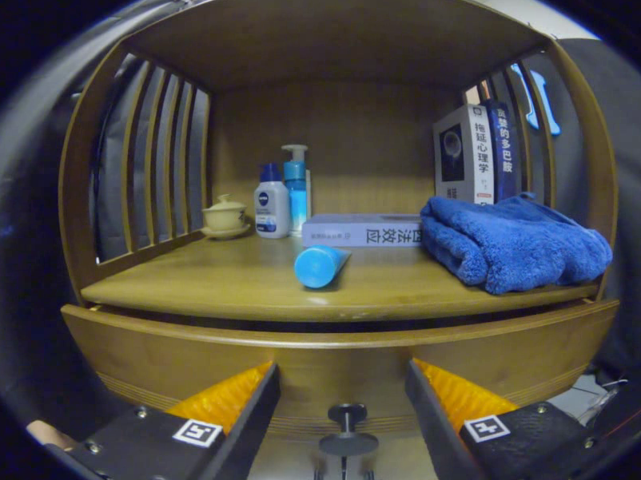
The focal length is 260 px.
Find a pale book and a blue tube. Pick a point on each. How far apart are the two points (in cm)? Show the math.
Pale book: at (360, 230), depth ≈ 33.4 cm
Blue tube: at (320, 265), depth ≈ 18.8 cm
Difference in the image plane ≈ 6.6 cm
Depth difference = 33.4 - 18.8 = 14.6 cm
Total distance = √(difference in the image plane² + depth difference²) = √(6.6² + 14.6²) = 16.0 cm
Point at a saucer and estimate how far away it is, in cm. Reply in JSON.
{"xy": [226, 235], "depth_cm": 39.7}
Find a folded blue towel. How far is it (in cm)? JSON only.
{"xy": [512, 243], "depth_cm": 16.3}
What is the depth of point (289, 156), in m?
0.418
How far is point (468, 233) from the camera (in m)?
0.194
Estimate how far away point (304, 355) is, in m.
0.137
